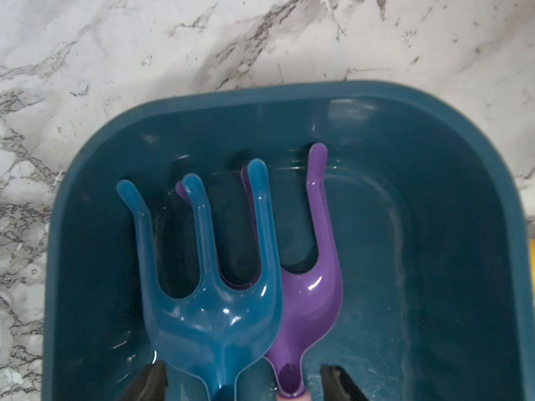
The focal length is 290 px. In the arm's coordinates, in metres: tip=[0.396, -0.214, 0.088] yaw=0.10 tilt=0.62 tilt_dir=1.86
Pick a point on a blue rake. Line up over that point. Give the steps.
Blue rake: pixel (216, 308)
Where the gripper would land: (249, 351)
Error right in the picture ≈ -0.013 m
Error up in the picture ≈ 0.016 m
Picture right, in the arm's axes = (cos(yaw), sin(yaw)) = (cos(0.10), sin(0.10)) = (0.995, 0.100)
Picture up, in the arm's axes = (-sin(yaw), cos(yaw)) = (-0.100, 0.995)
Move = error right · picture right + error up · picture up = -0.013 · (0.995, 0.100) + 0.016 · (-0.100, 0.995) = (-0.015, 0.015) m
New position = tip + move = (0.396, -0.214) + (-0.015, 0.015) = (0.381, -0.199) m
Distance to move = √((-0.015)² + 0.015²) = 0.021 m
Lined up already (within 0.02 m)? 0.021 ≥ 0.02, so no
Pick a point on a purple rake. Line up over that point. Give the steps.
Purple rake: pixel (314, 294)
Where the gripper would land: (249, 351)
Error right in the picture ≈ 0.029 m
Error up in the picture ≈ 0.020 m
Picture right, in the arm's axes = (cos(yaw), sin(yaw)) = (cos(0.10), sin(0.10)) = (0.995, 0.100)
Picture up, in the arm's axes = (-sin(yaw), cos(yaw)) = (-0.100, 0.995)
Move = error right · picture right + error up · picture up = 0.029 · (0.995, 0.100) + 0.020 · (-0.100, 0.995) = (0.027, 0.023) m
New position = tip + move = (0.396, -0.214) + (0.027, 0.023) = (0.423, -0.191) m
Distance to move = √(0.027² + 0.023²) = 0.035 m
Lined up already (within 0.02 m)? 0.035 ≥ 0.02, so no
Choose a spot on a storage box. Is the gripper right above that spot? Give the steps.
Storage box: pixel (451, 200)
Where the gripper would land: (249, 351)
Error right in the picture ≈ 0.078 m
Error up in the picture ≈ 0.055 m
Picture right, in the arm's axes = (cos(yaw), sin(yaw)) = (cos(0.10), sin(0.10)) = (0.995, 0.100)
Picture up, in the arm's axes = (-sin(yaw), cos(yaw)) = (-0.100, 0.995)
Move = error right · picture right + error up · picture up = 0.078 · (0.995, 0.100) + 0.055 · (-0.100, 0.995) = (0.072, 0.063) m
New position = tip + move = (0.396, -0.214) + (0.072, 0.063) = (0.468, -0.151) m
Distance to move = √(0.072² + 0.063²) = 0.096 m
Lined up (within 0.02 m)? 0.096 ≥ 0.02, so no
